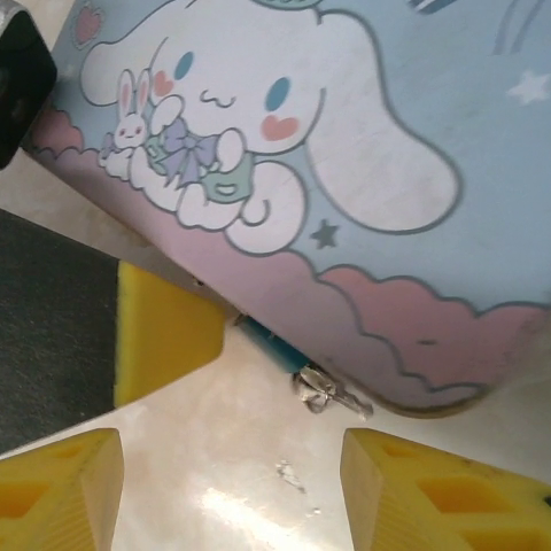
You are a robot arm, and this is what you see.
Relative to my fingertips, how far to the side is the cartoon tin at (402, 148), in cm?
right 3.2
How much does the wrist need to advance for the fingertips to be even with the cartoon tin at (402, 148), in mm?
19
